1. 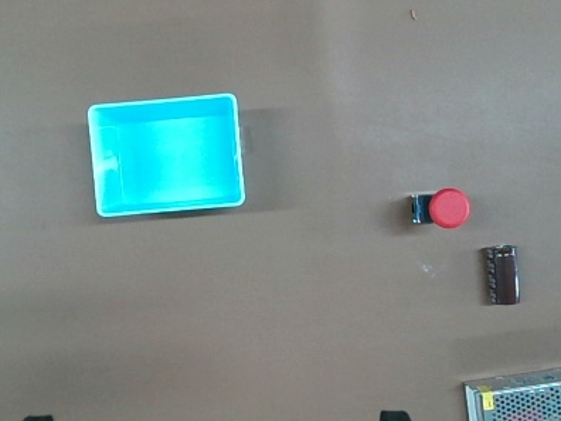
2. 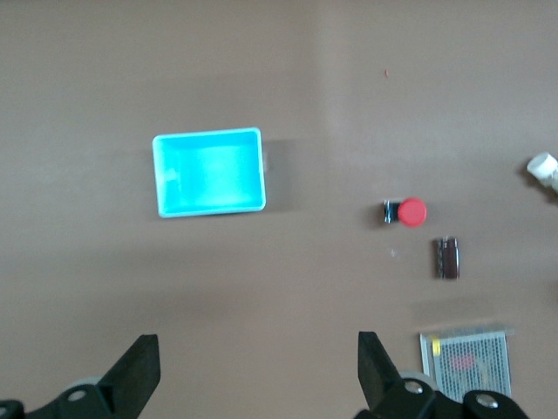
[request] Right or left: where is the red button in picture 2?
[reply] right
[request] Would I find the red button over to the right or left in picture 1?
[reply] right
